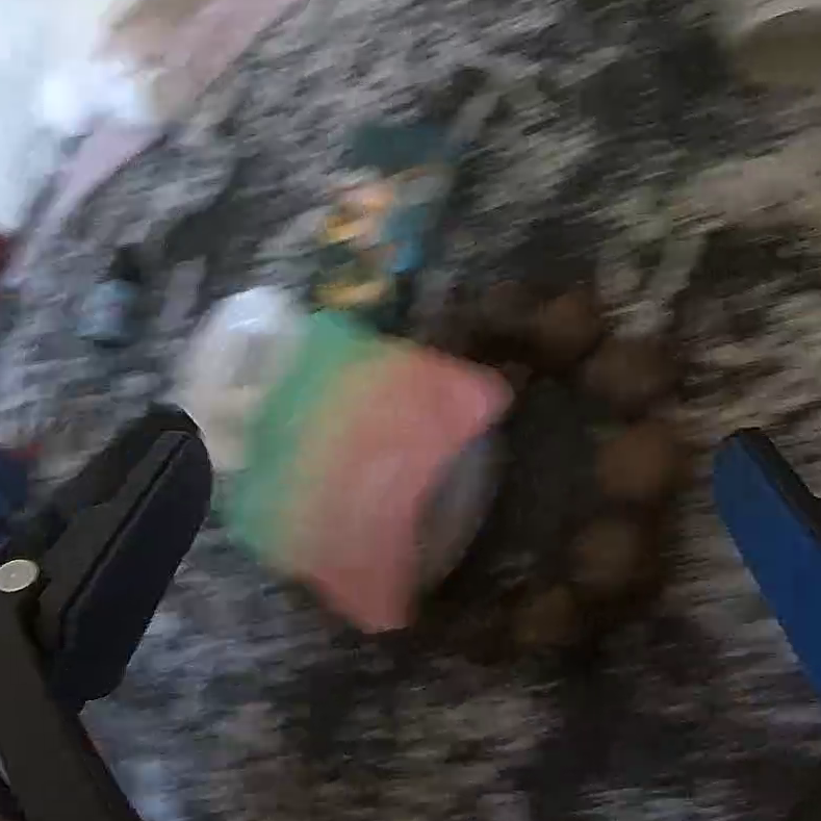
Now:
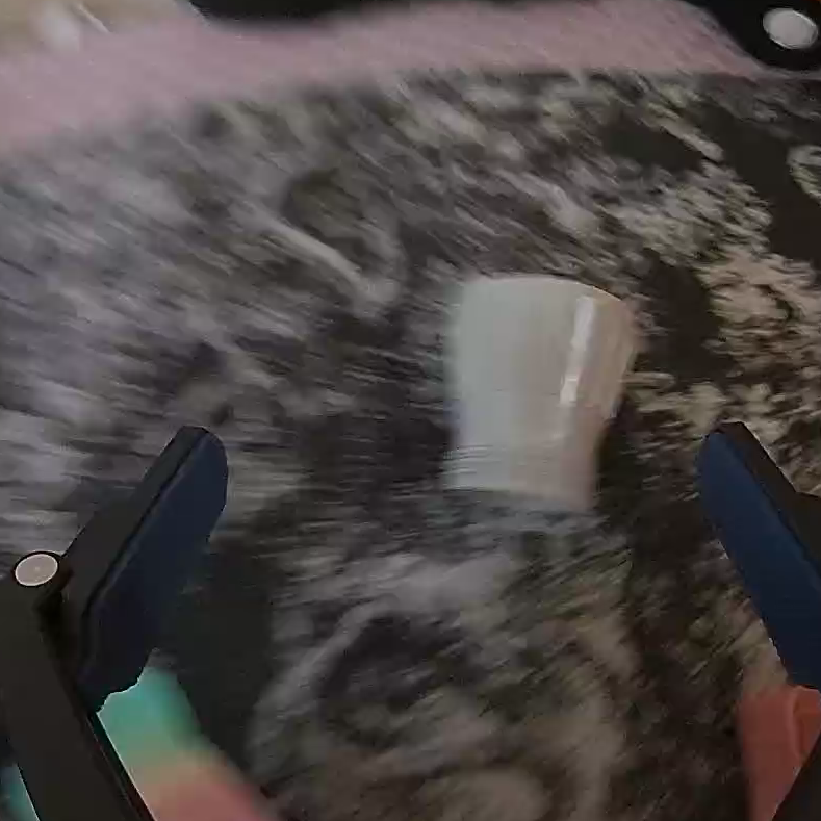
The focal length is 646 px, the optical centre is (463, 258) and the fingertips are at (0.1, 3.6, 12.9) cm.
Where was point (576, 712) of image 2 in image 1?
out of view
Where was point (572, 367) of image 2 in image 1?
out of view
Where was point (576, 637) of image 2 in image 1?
out of view
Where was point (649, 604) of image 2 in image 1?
out of view
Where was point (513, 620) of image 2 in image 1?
out of view
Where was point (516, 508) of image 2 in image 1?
[817, 81]
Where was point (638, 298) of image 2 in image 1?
out of view
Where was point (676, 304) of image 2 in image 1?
out of view
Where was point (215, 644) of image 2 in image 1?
[542, 321]
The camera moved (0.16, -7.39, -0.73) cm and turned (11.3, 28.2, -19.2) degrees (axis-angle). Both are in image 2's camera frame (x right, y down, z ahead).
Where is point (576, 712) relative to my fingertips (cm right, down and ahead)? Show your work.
Match in image 1: out of view, so can't triangulate
Depth ≈ 15.0 cm
Right of the camera ≈ 3.3 cm
Down from the camera ≈ 13.1 cm
From the fingertips = (right, down, depth) - fingertips = (3.3, 13.1, 15.0) - (0.1, 3.6, 12.9) = (3.2, 9.5, 2.1) cm
Would closing now pinch that exact spot? no
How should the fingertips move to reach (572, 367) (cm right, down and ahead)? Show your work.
Match in image 1: out of view, so can't triangulate
Depth ≈ 17.5 cm
Right of the camera = (x - centre x) × depth / focal length = (572 - 463) × 17.5 / 646 = 3.0 cm
Down from the camera = (y - centre y) × depth / focal length = (367 - 258) × 17.5 / 646 = 3.0 cm
From the fingertips = (right, down, depth) - fingertips = (3.0, 3.0, 17.5) - (0.1, 3.6, 12.9) = (2.9, -0.6, 4.6) cm
Would closing now pinch that exact spot? no
